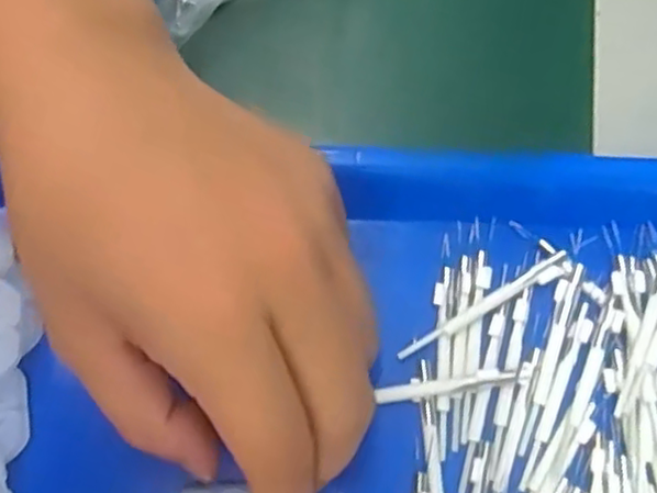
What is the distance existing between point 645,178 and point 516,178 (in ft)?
0.15

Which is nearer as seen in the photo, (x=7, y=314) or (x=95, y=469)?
(x=7, y=314)

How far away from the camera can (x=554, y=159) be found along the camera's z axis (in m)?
0.26

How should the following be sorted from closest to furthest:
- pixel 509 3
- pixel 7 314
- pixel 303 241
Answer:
pixel 303 241 < pixel 7 314 < pixel 509 3

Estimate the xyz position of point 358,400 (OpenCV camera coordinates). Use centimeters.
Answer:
(0.9, 4.6, 21.2)

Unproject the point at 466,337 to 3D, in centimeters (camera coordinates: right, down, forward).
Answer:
(5.0, 3.3, 26.2)

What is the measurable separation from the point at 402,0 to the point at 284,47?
56mm

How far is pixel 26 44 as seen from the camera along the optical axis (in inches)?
7.79

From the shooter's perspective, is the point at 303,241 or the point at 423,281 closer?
the point at 303,241

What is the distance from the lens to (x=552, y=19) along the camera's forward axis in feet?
1.03

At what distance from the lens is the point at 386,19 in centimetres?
32.8

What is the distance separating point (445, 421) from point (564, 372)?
1.79 inches

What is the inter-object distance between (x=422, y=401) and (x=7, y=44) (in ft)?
0.57

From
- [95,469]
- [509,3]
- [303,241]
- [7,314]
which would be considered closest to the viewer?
[303,241]

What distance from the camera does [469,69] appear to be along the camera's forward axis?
1.092ft

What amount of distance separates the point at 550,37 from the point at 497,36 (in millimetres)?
22

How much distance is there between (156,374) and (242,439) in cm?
3.8

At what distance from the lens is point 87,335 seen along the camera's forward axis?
20.1cm

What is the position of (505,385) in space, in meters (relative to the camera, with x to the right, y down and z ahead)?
(0.063, 0.050, 0.257)

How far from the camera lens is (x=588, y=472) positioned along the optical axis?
248mm

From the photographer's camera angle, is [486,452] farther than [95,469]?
No

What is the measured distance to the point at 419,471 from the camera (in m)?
0.25

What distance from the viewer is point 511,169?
260 millimetres
